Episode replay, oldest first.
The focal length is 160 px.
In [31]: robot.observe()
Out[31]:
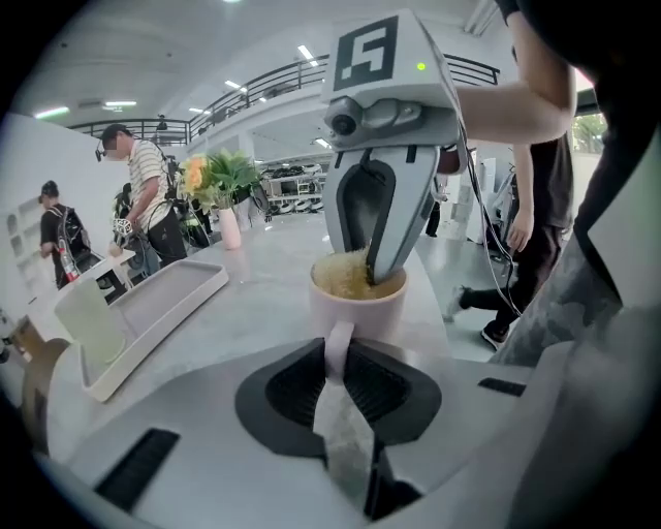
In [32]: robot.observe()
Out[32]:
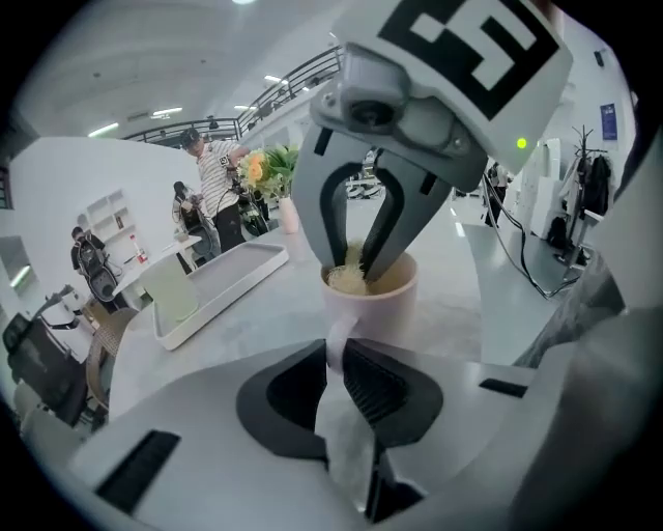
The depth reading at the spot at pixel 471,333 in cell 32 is 14 centimetres.
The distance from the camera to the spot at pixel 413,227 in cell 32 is 11 centimetres.
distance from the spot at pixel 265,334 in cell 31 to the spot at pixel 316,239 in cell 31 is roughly 36 centimetres
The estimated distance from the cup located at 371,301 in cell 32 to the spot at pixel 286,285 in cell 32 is 22 centimetres.
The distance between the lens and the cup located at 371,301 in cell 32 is 9 centimetres.
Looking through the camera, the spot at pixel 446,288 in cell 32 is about 21 centimetres away.
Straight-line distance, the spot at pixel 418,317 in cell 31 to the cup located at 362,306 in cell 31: 15 centimetres.
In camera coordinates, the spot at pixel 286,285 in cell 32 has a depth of 28 centimetres.
